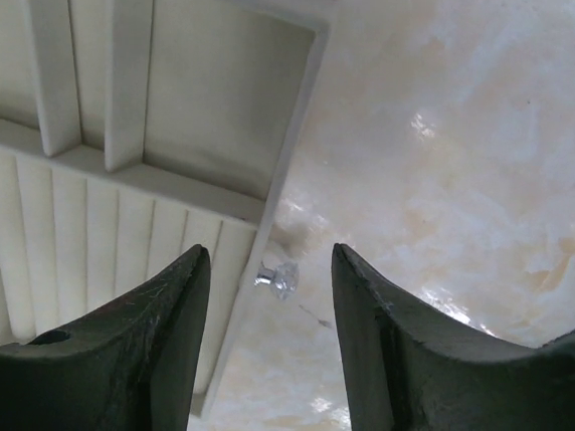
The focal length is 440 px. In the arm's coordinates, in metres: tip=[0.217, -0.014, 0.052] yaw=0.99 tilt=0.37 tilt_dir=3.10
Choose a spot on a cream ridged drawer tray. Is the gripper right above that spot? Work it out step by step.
Cream ridged drawer tray: pixel (106, 151)
Where the gripper would land: (291, 190)
Gap right in the picture ≈ -0.076 m
Gap up in the picture ≈ 0.016 m
Picture right, in the arm's axes = (cos(yaw), sin(yaw)) = (cos(0.99), sin(0.99)) = (0.549, 0.836)
Picture up, in the arm's axes = (-sin(yaw), cos(yaw)) = (-0.836, 0.549)
Move = gap right × picture right + gap up × picture up = -0.076 × (0.549, 0.836) + 0.016 × (-0.836, 0.549) = (-0.055, -0.055) m
New position = tip + move = (0.217, -0.014) + (-0.055, -0.055) = (0.162, -0.069) m
Distance to move = √((-0.055)² + (-0.055)²) = 0.078 m
Lined up (within 0.02 m)? 0.078 ≥ 0.02, so no
